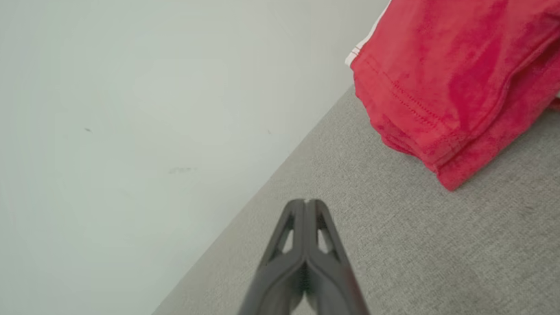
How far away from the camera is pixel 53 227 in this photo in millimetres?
441

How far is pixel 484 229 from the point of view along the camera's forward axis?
16.4 centimetres

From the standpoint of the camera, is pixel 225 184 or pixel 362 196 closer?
pixel 362 196

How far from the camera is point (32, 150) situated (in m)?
0.405

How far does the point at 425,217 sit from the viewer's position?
0.198 metres

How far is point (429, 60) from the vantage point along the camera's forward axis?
0.162 m

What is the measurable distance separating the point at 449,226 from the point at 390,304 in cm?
5.5

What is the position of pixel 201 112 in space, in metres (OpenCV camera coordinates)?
(-0.100, -0.056, 0.442)

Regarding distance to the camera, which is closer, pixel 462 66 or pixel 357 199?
pixel 462 66

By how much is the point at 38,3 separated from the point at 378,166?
380 millimetres

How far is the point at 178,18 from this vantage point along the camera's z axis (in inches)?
15.97

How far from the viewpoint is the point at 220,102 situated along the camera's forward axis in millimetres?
449

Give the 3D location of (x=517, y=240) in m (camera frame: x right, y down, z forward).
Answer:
(0.112, 0.039, 0.148)

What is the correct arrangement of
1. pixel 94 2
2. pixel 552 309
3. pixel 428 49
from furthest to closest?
1. pixel 94 2
2. pixel 428 49
3. pixel 552 309

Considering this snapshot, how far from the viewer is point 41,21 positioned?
366 millimetres

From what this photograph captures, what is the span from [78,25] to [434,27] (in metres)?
0.367

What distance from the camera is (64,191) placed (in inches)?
16.74

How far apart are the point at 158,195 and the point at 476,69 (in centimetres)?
39.8

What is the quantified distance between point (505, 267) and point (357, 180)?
0.140 m

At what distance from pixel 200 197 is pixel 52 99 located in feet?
0.669

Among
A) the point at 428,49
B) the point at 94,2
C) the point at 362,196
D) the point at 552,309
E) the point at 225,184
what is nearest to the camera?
the point at 552,309

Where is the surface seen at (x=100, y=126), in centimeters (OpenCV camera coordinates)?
(-20.5, -3.5, 40.4)
